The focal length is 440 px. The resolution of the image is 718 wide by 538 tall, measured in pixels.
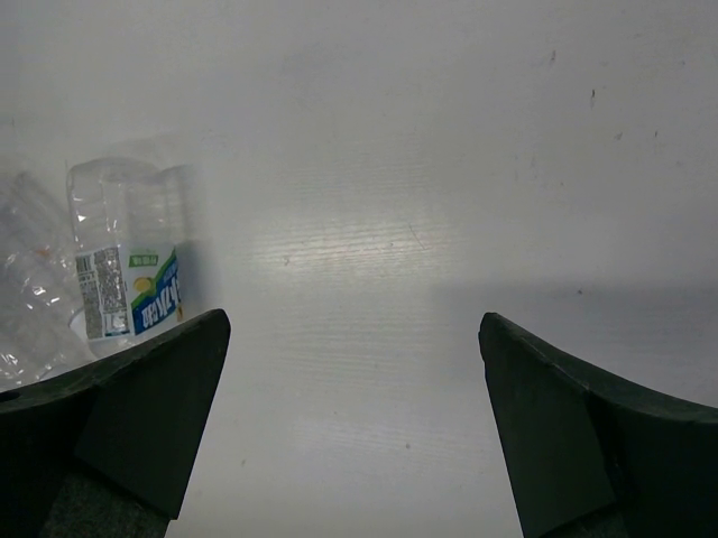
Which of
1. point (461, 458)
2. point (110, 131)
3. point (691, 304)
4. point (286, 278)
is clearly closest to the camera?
point (691, 304)

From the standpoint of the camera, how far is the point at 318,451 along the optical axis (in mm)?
343

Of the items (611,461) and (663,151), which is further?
(663,151)

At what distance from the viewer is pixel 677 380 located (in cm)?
26.2

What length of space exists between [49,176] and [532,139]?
44.0 centimetres

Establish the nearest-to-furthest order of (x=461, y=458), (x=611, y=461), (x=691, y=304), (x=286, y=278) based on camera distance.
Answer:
1. (x=611, y=461)
2. (x=691, y=304)
3. (x=461, y=458)
4. (x=286, y=278)

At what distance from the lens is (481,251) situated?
29.6 cm

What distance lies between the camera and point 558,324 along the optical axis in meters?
0.282

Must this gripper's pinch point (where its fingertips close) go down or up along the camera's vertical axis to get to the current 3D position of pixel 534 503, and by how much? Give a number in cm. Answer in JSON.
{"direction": "down", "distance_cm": 3.5}

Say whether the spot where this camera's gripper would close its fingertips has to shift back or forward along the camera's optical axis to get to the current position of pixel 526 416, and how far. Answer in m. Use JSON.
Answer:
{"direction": "back", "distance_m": 0.046}

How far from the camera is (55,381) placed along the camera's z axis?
8.8cm

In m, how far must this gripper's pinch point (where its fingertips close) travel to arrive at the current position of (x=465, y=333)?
0.171

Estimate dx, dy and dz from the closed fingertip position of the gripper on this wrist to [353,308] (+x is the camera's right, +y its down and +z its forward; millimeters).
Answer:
(-5, 13, 179)

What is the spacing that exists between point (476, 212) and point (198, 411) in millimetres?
223

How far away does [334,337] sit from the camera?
1.095ft

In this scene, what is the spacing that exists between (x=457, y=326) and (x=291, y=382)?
5.49 inches

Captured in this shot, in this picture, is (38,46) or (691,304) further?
(38,46)

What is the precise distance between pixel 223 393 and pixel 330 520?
133 mm

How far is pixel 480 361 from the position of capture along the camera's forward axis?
0.299 meters

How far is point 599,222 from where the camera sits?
0.893 ft

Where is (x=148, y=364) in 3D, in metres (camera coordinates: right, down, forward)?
(-0.050, 0.023, 0.100)

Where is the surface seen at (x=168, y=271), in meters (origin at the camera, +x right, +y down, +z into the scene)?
(-0.161, 0.005, 0.352)

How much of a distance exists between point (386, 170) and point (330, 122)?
58mm

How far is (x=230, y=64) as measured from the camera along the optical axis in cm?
35.3

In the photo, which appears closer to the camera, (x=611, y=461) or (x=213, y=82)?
(x=611, y=461)

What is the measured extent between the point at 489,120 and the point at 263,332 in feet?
0.761

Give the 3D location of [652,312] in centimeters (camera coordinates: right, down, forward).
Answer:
(17.2, 2.8, 26.5)
